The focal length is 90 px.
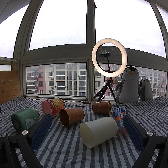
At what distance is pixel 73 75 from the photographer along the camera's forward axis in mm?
732

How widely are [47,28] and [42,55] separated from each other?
291mm

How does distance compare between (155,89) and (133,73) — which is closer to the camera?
(133,73)

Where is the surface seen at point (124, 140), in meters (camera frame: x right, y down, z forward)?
(0.125, 0.170, 0.203)

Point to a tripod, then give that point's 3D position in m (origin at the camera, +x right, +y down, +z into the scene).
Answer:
(108, 83), at (0.166, -0.007, 0.578)

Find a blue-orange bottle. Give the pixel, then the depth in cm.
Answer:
[120,117], 24.7 cm

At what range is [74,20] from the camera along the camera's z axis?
0.641 meters

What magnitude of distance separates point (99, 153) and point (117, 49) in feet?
2.159

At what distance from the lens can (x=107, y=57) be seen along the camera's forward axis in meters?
0.603

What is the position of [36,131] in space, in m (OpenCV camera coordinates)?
(-0.048, 0.046, 0.066)

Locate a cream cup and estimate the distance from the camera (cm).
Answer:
(98, 131), 18.5 cm

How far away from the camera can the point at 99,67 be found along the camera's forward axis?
59.3 centimetres

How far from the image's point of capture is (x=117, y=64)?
0.618 metres

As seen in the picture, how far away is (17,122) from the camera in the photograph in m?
0.203

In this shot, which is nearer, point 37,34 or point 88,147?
point 88,147

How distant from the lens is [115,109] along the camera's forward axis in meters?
0.328

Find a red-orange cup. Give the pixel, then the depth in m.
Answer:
(53, 106), 0.342 m

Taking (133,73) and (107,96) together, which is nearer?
(133,73)

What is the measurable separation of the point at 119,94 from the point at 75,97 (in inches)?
13.99

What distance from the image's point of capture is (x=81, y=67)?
2.353 feet

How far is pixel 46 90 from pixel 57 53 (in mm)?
355
